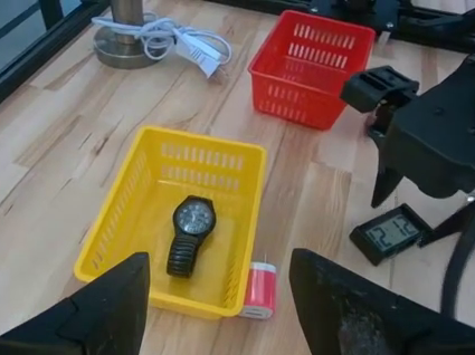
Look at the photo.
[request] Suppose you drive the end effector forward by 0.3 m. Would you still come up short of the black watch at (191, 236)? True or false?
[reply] false
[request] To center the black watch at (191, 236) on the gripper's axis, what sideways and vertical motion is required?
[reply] left by 0.011 m; down by 0.070 m
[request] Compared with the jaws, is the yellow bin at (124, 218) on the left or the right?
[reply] left
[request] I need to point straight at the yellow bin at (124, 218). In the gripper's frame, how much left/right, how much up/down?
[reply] left by 0.066 m; down by 0.057 m
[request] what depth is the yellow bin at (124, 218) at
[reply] 0.298 m
